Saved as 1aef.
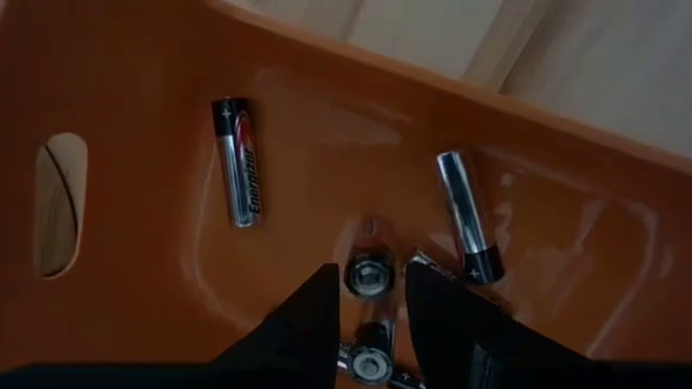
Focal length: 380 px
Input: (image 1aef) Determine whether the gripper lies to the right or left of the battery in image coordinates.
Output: right
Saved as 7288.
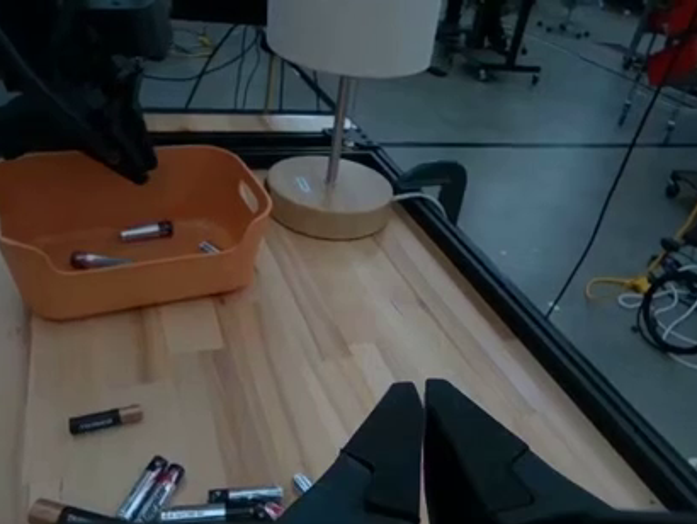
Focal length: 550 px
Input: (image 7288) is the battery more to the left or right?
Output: left
